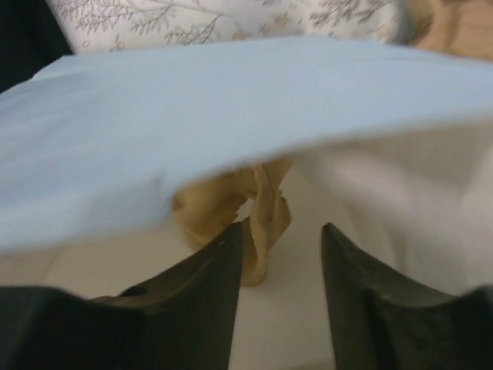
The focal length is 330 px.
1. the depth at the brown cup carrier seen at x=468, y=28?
24.6 centimetres
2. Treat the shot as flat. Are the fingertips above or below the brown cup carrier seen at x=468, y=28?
below
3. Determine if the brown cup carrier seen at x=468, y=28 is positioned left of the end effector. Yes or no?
no
